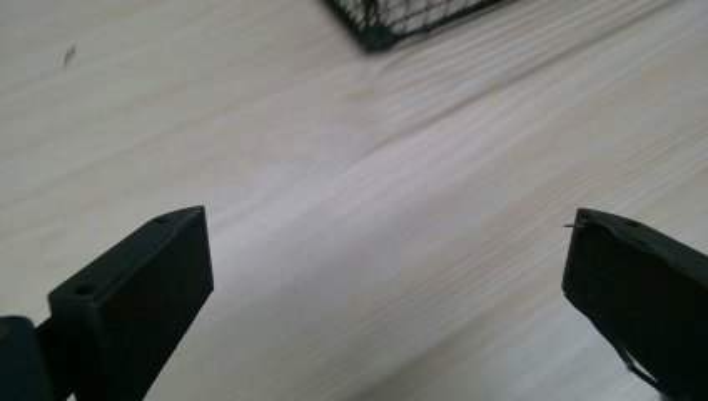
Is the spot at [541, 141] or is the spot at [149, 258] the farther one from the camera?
spot at [541, 141]
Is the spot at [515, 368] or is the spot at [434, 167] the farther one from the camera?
spot at [434, 167]
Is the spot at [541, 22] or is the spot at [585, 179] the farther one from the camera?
spot at [541, 22]
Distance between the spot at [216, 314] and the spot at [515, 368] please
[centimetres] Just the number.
11.3
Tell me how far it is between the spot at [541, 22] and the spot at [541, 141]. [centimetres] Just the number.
8.8
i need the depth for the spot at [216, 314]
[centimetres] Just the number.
14.2
